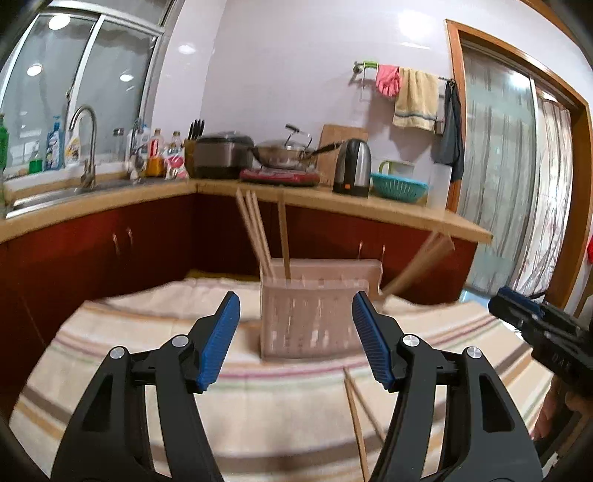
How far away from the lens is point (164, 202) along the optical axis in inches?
28.53

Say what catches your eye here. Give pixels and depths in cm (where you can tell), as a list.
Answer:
- sink tap [93, 144]
- utensil basket [307, 319]: 28.5 cm
- cloth-covered bench [79, 384]
- kitchen counter [370, 208]: 66.4 cm
- kettle [353, 167]: 79.7 cm

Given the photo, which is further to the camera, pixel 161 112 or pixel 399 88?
pixel 161 112

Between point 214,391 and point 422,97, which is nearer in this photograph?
point 214,391

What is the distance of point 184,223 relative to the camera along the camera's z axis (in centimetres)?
84.3

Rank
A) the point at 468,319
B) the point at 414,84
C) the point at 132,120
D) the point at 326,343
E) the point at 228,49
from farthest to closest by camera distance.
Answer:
the point at 228,49 > the point at 132,120 > the point at 414,84 > the point at 468,319 > the point at 326,343

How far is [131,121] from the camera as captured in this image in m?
1.025

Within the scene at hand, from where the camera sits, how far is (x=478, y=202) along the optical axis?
3.732ft

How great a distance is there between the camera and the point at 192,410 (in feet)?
0.152

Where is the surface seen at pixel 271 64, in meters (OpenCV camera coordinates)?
(-0.162, -1.127, 1.153)

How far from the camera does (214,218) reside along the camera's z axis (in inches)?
34.78

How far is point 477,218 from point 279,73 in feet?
5.215

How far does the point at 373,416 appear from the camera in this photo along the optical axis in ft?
0.715

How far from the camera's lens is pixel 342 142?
2.605 ft

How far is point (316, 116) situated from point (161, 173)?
90.7 centimetres

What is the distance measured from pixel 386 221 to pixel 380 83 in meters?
0.766

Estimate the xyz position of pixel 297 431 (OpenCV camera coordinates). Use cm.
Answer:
(0.0, 22.5, 19.8)

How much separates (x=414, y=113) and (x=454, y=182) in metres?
0.424
